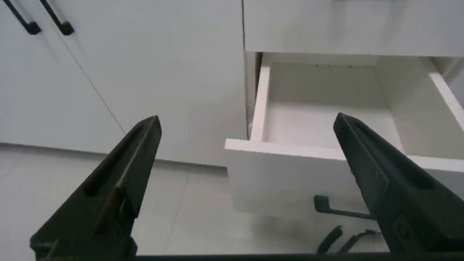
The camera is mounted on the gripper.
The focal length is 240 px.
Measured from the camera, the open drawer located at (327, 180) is 291 millimetres away.
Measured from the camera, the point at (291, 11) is 363 millimetres away.
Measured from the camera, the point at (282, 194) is 340 millimetres away.
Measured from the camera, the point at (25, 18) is 441 millimetres away.
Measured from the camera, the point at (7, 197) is 842 millimetres away.
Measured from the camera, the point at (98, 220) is 66 millimetres away.
